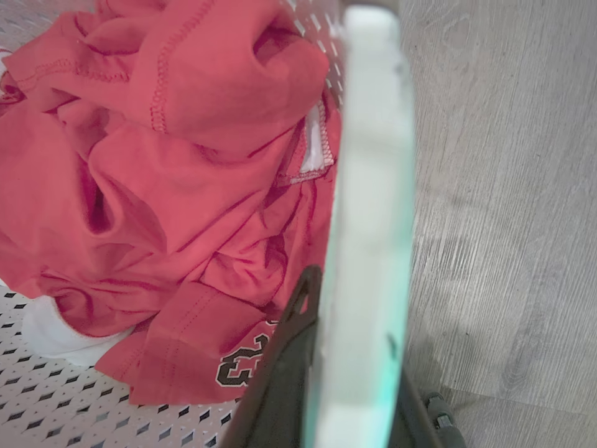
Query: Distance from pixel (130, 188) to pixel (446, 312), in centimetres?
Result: approx. 32.7 cm
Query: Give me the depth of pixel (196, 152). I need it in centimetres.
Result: approx. 15.5 cm
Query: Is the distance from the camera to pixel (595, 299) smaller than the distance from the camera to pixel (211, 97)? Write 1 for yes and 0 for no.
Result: 0
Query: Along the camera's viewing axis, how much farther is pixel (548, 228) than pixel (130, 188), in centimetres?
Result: approx. 14.4 cm
